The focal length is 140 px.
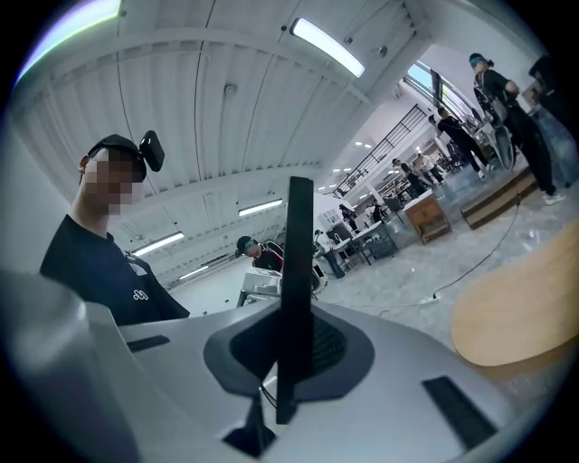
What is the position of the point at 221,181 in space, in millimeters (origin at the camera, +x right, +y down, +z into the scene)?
(-1141, -832, 1955)

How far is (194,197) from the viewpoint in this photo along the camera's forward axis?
1782 mm

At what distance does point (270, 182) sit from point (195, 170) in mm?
1546

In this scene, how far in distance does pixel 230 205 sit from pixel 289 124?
6.472 ft

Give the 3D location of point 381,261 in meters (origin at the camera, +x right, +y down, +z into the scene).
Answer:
(1.916, 0.614, 2.639)

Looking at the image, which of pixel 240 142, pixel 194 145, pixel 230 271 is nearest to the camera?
pixel 194 145

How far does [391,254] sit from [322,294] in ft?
6.015

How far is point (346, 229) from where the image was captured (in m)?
3.950

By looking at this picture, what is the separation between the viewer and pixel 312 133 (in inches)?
85.00

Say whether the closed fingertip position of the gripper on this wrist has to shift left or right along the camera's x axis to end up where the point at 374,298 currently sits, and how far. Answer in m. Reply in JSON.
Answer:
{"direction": "right", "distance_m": 1.144}

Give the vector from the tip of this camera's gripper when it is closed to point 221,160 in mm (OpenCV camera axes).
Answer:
(-1024, -1104, 1593)

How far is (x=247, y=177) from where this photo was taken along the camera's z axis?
7.276 feet

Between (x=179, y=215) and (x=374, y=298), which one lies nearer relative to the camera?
(x=374, y=298)

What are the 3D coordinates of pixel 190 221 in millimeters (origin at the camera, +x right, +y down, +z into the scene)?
(-2052, -249, 2363)

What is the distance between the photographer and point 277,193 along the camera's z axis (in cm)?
341.4

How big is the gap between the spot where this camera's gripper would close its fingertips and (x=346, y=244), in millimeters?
3721

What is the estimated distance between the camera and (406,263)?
181.7cm

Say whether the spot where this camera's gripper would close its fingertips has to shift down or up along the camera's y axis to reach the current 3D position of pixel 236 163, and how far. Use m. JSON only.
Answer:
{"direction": "up", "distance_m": 1.152}

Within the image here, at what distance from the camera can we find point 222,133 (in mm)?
1350

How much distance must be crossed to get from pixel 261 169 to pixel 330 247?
2541mm

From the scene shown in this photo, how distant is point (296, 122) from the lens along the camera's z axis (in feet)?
5.864

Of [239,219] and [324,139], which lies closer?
[324,139]

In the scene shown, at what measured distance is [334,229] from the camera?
3.969 m

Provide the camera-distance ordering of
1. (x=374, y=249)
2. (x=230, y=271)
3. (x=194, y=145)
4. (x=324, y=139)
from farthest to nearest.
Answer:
(x=230, y=271) > (x=374, y=249) > (x=324, y=139) > (x=194, y=145)

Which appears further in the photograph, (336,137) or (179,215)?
(336,137)

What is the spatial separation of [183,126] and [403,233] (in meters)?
3.886

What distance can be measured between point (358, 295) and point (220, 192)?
9.805 feet
